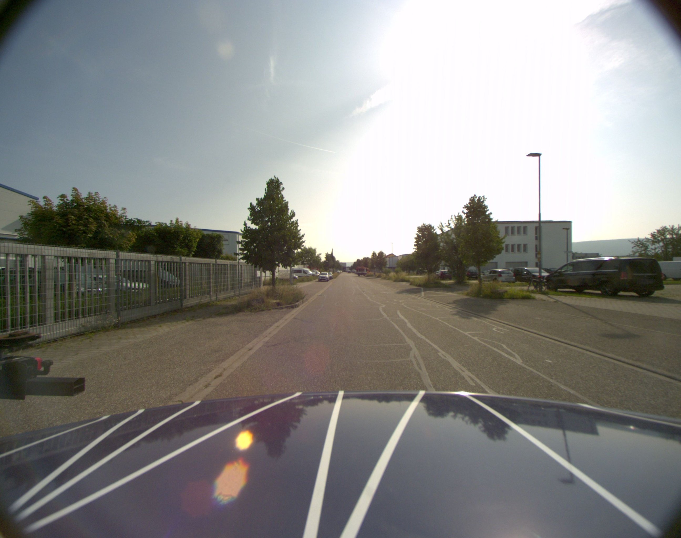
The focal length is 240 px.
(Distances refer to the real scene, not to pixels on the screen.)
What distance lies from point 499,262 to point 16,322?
1969 inches

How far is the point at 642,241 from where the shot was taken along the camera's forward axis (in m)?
47.1

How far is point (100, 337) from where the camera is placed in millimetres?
5988

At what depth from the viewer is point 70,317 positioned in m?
5.53

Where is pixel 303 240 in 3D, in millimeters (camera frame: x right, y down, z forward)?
(-1914, -1557, 11844)

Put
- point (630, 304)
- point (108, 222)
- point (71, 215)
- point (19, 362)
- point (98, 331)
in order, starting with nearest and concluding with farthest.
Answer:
point (19, 362)
point (98, 331)
point (71, 215)
point (108, 222)
point (630, 304)

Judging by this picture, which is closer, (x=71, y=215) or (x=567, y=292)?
(x=71, y=215)

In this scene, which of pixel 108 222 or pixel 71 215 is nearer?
pixel 71 215

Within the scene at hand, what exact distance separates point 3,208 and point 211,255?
621 inches

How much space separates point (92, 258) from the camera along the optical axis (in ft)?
19.7

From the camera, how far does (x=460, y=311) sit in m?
9.64

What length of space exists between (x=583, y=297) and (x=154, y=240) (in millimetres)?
19947

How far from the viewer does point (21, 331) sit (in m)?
4.76

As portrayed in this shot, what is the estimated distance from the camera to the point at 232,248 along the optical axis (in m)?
35.7

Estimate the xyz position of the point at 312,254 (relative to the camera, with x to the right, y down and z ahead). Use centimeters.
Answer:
(-688, -405, 5590)

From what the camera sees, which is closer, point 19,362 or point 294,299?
point 19,362

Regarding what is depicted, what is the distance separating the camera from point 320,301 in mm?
13658

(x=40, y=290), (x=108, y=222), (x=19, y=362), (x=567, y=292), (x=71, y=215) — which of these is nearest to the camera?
(x=19, y=362)

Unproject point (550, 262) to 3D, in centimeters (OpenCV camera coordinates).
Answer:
(3591, -158, 4119)

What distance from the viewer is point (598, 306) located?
9.49 metres

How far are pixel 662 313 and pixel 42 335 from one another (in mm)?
17068

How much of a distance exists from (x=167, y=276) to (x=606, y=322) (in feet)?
46.0

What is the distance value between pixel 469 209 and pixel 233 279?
1434 cm
